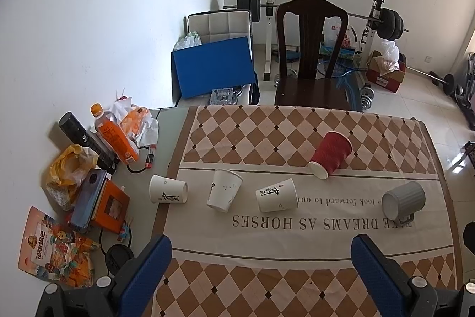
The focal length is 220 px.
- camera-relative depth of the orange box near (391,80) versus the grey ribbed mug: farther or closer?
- Farther.
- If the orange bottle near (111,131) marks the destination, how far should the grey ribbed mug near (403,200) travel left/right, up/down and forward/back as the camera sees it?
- 0.750 meters to the left; 0.178 meters up; 0.030 meters forward.
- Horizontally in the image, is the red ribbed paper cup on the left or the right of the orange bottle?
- Right.
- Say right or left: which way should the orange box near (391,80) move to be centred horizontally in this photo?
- Left.
